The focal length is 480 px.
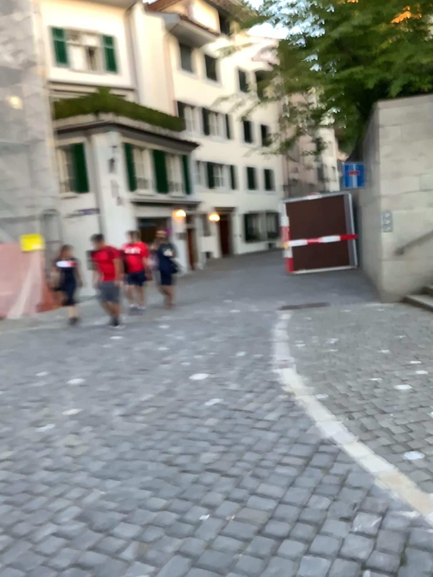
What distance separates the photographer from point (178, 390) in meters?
4.57

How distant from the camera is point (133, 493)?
2.69 meters

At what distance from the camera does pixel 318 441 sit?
3.18m

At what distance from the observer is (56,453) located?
3311 mm

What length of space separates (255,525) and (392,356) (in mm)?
2987

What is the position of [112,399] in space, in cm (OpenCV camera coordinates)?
(-94, 107, 443)

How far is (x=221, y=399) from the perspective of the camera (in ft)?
13.8

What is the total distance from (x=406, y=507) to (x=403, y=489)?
0.54 feet

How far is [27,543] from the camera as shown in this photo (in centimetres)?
231

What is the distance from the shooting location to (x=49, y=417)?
4039mm

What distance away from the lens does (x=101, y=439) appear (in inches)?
137

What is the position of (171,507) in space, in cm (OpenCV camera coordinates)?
(-23, 117, 251)

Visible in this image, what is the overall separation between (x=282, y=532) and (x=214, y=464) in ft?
2.60

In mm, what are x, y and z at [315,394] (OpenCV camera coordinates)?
(848, 950, 4090)

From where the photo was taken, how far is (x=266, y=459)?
9.75ft
